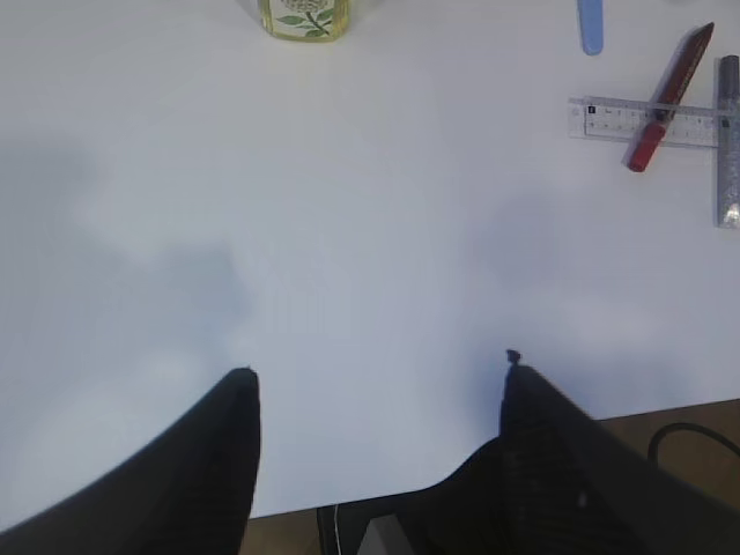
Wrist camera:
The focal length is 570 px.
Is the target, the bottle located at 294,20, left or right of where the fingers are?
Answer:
left
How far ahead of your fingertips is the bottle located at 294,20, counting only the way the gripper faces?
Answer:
297 mm
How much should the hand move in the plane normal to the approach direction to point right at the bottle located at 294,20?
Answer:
54 mm to the left, 84 mm up
